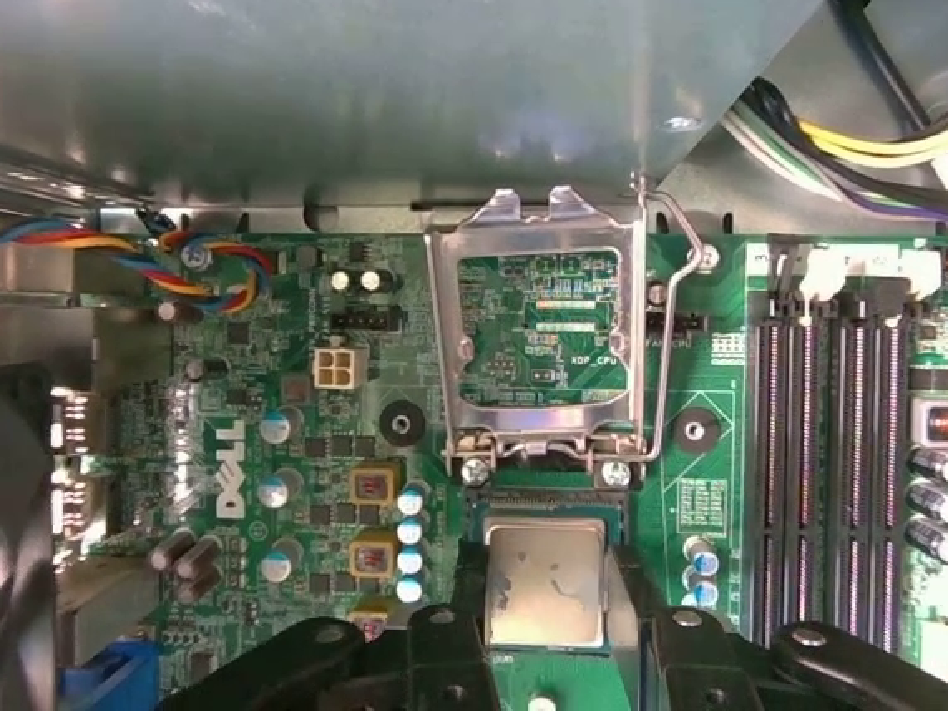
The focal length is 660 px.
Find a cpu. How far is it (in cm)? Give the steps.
Position in the image: (547, 575)
Endpoints: (547, 519), (547, 648)
Size in pixels = 648 - 519 = 129 px
True size ≈ 3.4 cm
Distance = focal length * true size / size in pixels = 660 * 3.4 / 129 = 17.4 cm
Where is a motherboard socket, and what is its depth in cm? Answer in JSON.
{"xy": [547, 505], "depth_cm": 16.6}
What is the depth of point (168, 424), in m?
0.176
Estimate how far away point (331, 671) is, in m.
0.097
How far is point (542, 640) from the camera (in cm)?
16.5
